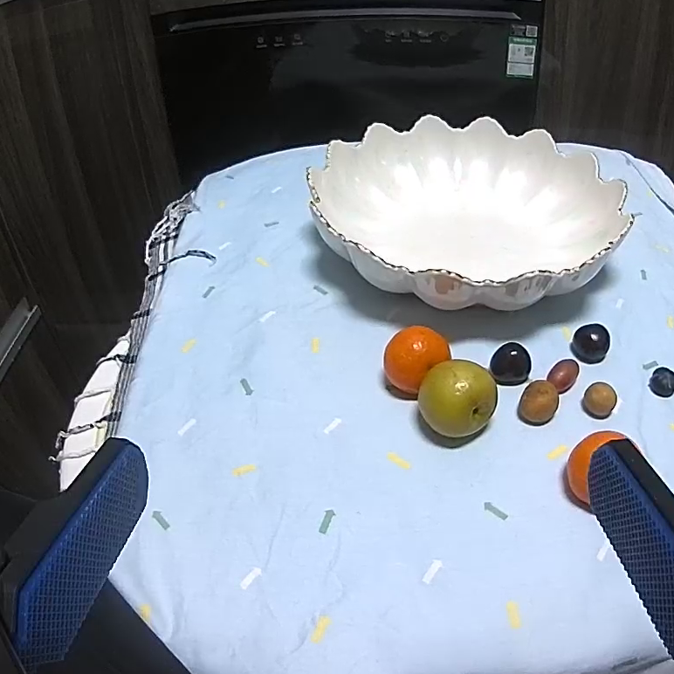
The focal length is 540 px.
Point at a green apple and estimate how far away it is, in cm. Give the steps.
Position in the image: (458, 395)
Edge pixels: (439, 433), (474, 363)
Span in the image = √((474 - 439)² + (433 - 363)²) = 78 px
Actual span ≈ 4.6 cm
Depth = focal length · actual span / span in the image = 540 · 4.6 / 78 = 31.8 cm
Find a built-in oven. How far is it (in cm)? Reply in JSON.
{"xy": [288, 57], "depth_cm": 73.9}
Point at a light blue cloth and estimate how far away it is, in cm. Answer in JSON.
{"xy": [381, 596], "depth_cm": 24.0}
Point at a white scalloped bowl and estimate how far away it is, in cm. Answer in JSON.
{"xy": [477, 214], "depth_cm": 51.4}
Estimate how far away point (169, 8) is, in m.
0.681
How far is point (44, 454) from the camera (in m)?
0.525
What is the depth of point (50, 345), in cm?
55.8
